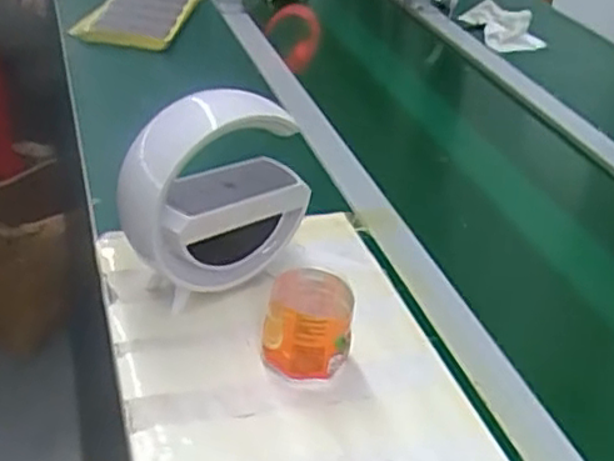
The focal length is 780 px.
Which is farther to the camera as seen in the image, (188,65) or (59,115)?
(59,115)

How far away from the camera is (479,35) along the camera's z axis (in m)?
1.288

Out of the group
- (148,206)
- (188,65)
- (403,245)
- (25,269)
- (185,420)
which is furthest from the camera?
(25,269)

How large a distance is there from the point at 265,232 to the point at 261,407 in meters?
0.147

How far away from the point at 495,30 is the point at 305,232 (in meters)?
0.703

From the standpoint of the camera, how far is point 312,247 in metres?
0.699

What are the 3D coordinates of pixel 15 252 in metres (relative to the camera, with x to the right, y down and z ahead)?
(-0.577, 0.045, 1.547)

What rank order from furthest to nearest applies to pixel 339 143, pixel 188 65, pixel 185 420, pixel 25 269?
1. pixel 25 269
2. pixel 188 65
3. pixel 339 143
4. pixel 185 420

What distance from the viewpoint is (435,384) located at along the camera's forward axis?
1.891 ft

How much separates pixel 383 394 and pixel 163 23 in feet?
2.571

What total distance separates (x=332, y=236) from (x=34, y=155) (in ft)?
4.777

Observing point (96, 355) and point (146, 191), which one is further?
point (96, 355)

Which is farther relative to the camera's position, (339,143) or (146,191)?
(339,143)

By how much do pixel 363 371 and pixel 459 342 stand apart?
0.336 ft

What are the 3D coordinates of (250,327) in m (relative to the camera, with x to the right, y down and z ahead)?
(-0.042, 0.073, 0.592)

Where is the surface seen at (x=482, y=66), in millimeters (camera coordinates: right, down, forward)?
(266, -249, 1190)

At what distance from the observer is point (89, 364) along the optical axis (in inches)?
62.06

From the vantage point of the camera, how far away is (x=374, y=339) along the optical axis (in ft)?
1.993

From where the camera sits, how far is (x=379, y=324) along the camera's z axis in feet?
2.050

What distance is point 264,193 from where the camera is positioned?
600 mm

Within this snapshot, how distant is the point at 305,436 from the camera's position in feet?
1.727

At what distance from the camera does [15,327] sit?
5.329 ft
